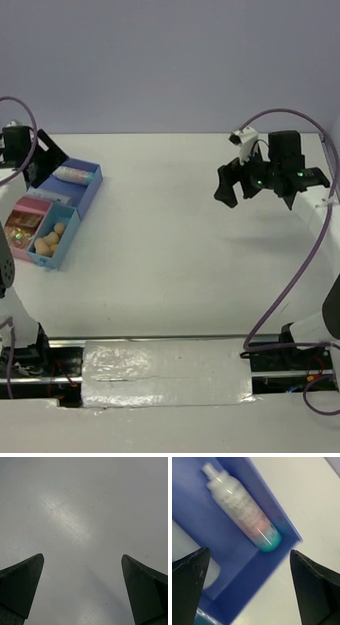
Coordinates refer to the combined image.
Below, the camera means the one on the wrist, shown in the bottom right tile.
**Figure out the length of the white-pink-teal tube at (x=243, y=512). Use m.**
I make the white-pink-teal tube at (x=243, y=512) about 0.166 m.

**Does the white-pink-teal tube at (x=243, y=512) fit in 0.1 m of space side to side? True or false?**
True.

